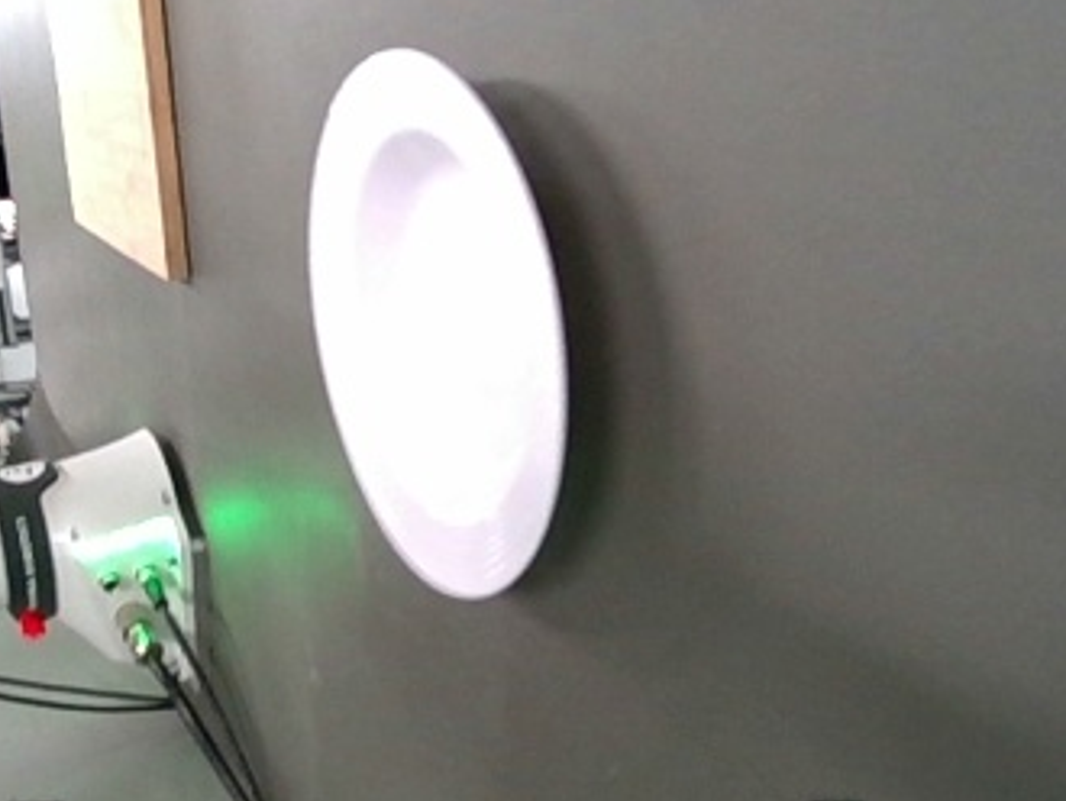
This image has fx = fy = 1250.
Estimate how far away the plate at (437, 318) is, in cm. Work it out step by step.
True size ≈ 21.2 cm
Edge pixels: (393, 53), (484, 595)
Size in the image = √((484 − 393)² + (595 − 53)²) = 550 px
Distance = focal length × true size / size in the image = 1250 × 21.2 / 550 = 48.2 cm
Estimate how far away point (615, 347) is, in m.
0.440
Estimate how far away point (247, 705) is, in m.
0.971
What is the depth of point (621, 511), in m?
0.455
